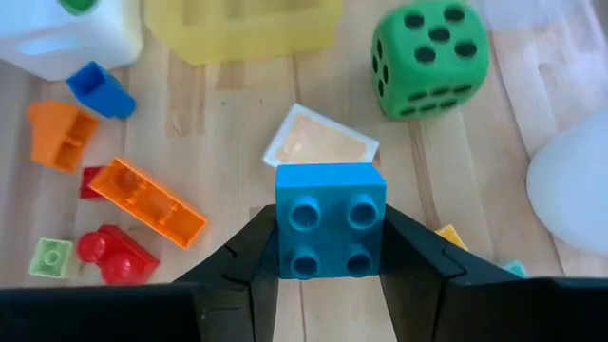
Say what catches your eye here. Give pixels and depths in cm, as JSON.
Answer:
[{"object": "small blue studded brick", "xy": [331, 223], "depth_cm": 8.9}]

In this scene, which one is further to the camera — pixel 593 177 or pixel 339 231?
pixel 593 177

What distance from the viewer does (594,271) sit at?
0.266m

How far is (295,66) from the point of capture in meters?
0.336

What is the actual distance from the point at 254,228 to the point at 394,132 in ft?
0.832

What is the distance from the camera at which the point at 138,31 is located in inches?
13.46

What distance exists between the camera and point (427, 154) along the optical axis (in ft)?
0.991

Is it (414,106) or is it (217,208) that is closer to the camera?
(414,106)

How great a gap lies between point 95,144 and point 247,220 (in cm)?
18.6

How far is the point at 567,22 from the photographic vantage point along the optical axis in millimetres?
329

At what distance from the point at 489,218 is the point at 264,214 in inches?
10.38

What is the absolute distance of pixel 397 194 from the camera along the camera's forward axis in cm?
29.4

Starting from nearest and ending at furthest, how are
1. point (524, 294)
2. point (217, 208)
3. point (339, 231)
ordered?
point (524, 294), point (339, 231), point (217, 208)

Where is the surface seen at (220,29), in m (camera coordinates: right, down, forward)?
(-0.076, -0.129, 0.287)

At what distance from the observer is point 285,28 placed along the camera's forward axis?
293 millimetres

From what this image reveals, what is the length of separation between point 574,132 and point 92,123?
17.34 inches

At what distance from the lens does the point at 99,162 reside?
321 millimetres

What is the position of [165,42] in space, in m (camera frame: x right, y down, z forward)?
(-0.132, -0.122, 0.297)
